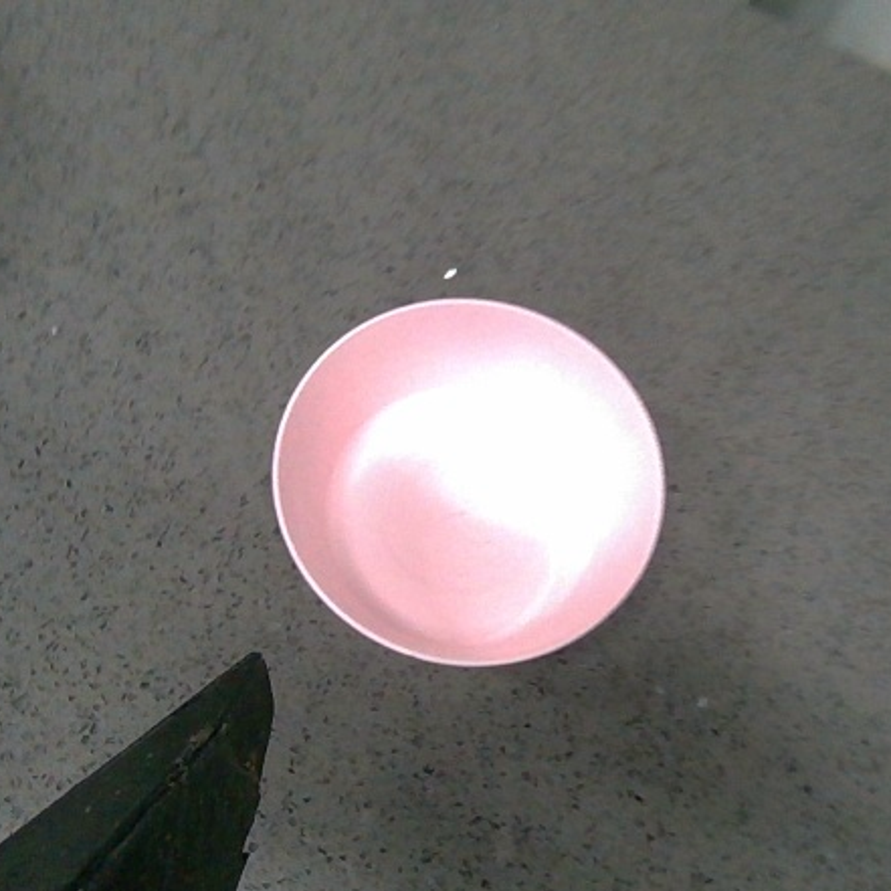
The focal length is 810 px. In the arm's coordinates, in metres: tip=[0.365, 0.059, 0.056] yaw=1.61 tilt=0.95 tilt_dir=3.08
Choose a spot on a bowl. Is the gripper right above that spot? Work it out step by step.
Bowl: pixel (471, 479)
Spot straight below the gripper: (461, 778)
Gap right in the image ≈ -0.001 m
Gap up in the image ≈ 0.102 m
Image right, in the arm's axes = (cos(yaw), sin(yaw)) = (cos(1.61), sin(1.61)) = (-0.039, 0.999)
Image up, in the arm's axes = (-sin(yaw), cos(yaw)) = (-0.999, -0.039)
Move = gap right × image right + gap up × image up = -0.001 × (-0.039, 0.999) + 0.102 × (-0.999, -0.039) = (-0.102, -0.005) m
Target = tip + move = (0.365, 0.059) + (-0.102, -0.005) = (0.263, 0.054) m
Distance to move = √((-0.102)² + (-0.005)²) = 0.102 m
Lined up (within 0.02 m)? 0.102 ≥ 0.02, so no
